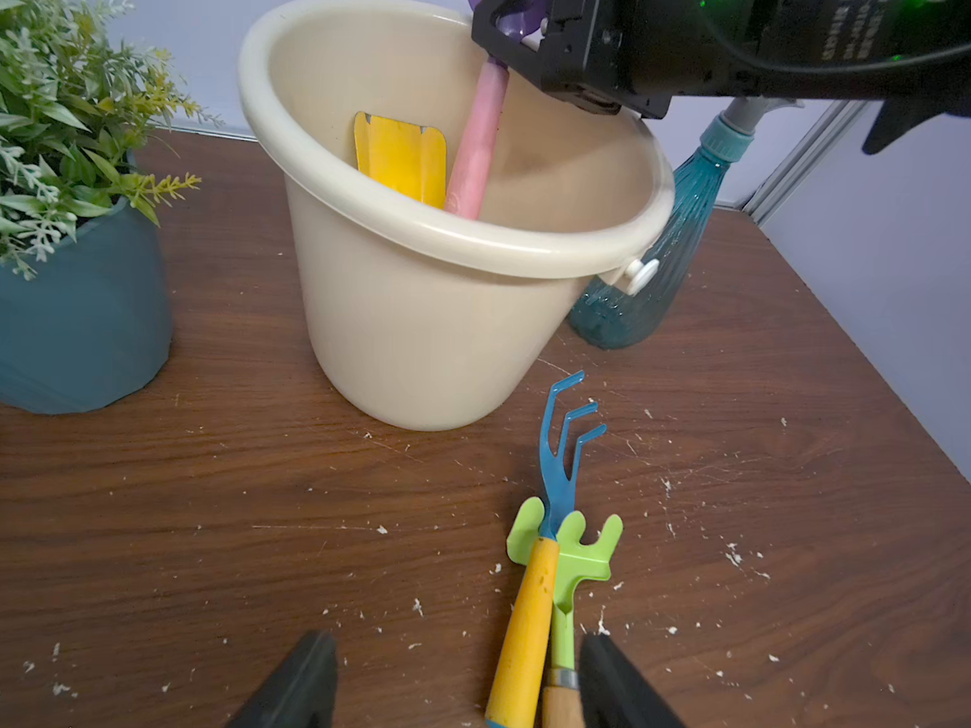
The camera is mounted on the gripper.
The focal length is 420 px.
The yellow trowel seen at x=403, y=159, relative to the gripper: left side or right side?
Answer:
I'm going with left.
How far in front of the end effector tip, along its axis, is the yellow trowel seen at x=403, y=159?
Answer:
27.1 centimetres forward.
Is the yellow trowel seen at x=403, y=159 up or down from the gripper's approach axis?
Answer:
Shift up.
